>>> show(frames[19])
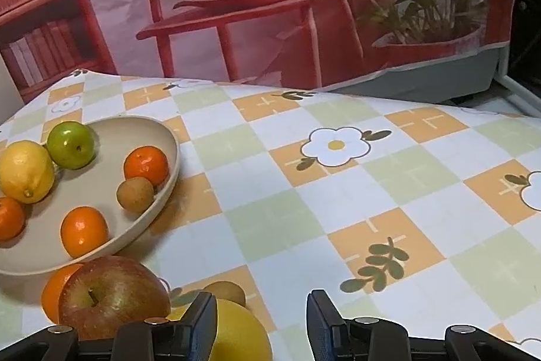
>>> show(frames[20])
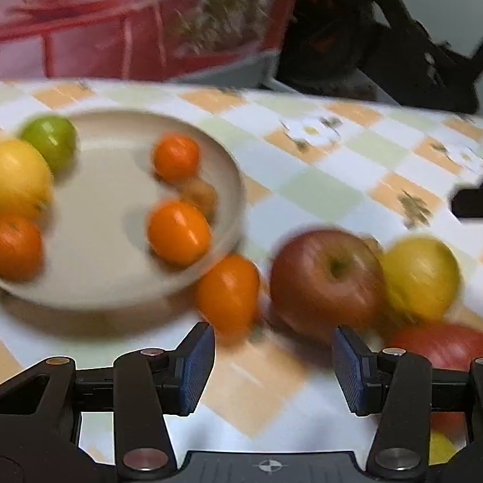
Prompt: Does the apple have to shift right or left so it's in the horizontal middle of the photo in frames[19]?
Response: right

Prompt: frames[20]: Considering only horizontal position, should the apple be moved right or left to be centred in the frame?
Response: left

